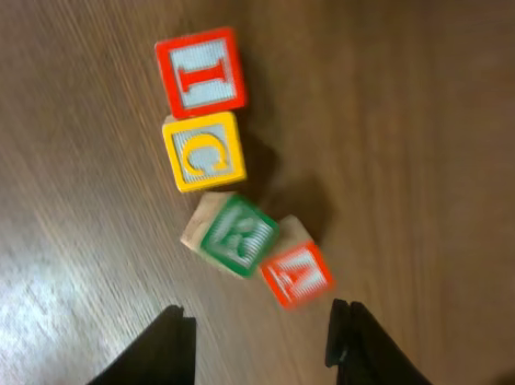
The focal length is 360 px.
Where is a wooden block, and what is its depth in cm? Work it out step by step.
Position in the image: (294, 268)
Edges: (264, 276), (316, 248)
Size in the image = sqrt((316 - 264)**2 + (276 - 248)**2) = 59 px
Real size ~ 2.9 cm
Distance = focal length * real size / size in the image = 360 * 2.9 / 59 = 17.7 cm
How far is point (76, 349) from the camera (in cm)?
21.1
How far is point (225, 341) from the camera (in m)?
0.223
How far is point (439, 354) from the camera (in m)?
0.253
